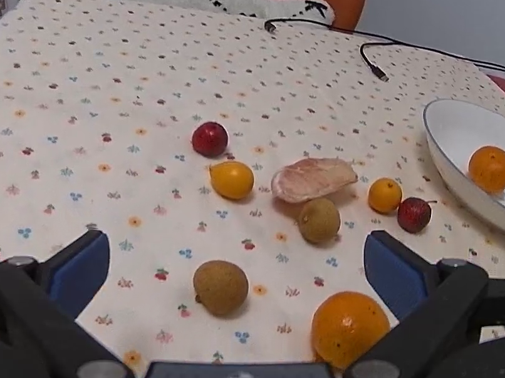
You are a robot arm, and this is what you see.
For an observer way out past the small orange fruit near (492,170) and the brown fruit near (220,286), facing the camera, which would be the background object, the small orange fruit near (492,170) or the brown fruit near (220,286)? -> the brown fruit
A crop window is centered on the small orange fruit near (492,170). To re-center it on the brown fruit near (220,286), which way should it slide, left or right? -> left
Which side of the photo, bottom or top, should a crop start from so that the brown fruit near (220,286) disappears before the small orange fruit near (492,170)? -> bottom
On the horizontal interval spanning the centers of the small orange fruit near (492,170) and the brown fruit near (220,286), which end, left or right, is the brown fruit near (220,286) at? -> left
If the two objects were slid sideways until they lined up along the camera's line of sight, which would be blocked from view, the small orange fruit near (492,170) or the brown fruit near (220,286)? -> the small orange fruit
Reading the photo row by row from the top, which of the brown fruit near (220,286) or the small orange fruit near (492,170) would you reach first? -> the small orange fruit
